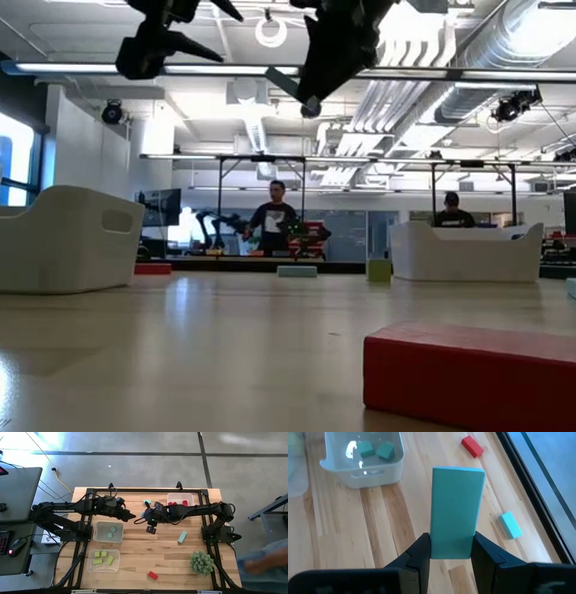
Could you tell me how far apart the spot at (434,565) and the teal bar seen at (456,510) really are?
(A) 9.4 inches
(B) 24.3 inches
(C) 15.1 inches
A
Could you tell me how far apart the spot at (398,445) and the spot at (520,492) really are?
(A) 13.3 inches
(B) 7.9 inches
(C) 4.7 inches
A
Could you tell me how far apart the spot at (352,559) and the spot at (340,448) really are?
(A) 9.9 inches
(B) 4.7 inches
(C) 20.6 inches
A
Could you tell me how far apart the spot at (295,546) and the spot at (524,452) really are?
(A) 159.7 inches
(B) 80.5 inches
B
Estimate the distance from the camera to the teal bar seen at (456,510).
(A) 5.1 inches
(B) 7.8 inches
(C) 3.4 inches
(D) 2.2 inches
C
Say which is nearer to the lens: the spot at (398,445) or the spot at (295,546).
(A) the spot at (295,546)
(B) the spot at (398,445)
A
